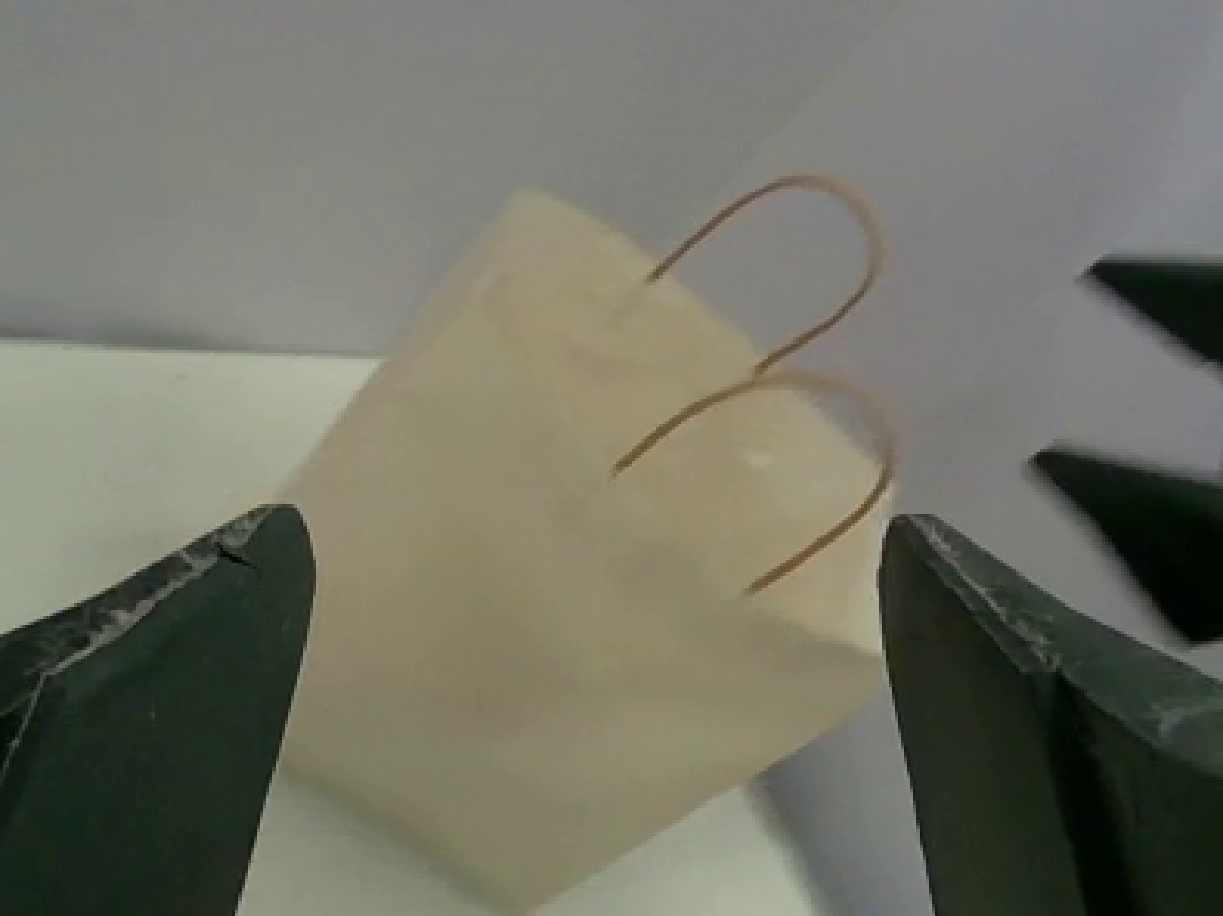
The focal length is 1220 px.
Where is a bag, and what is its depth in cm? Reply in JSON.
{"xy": [599, 530], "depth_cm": 53.3}
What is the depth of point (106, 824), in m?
0.095
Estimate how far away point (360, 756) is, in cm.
63.1
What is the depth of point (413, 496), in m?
0.540
